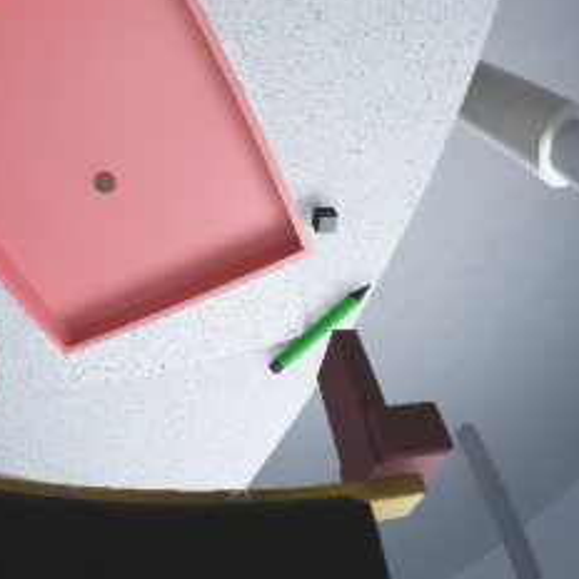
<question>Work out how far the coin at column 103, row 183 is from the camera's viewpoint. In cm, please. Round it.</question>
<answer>About 36 cm.</answer>
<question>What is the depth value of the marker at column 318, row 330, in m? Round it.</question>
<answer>About 0.50 m.</answer>
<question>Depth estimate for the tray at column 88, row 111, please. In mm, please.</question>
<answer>About 321 mm.</answer>
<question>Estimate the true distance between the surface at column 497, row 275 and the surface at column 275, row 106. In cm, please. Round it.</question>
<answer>About 169 cm.</answer>
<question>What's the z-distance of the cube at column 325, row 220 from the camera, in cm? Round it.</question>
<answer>About 42 cm.</answer>
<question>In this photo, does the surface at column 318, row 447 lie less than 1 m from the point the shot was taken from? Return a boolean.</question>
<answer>False</answer>
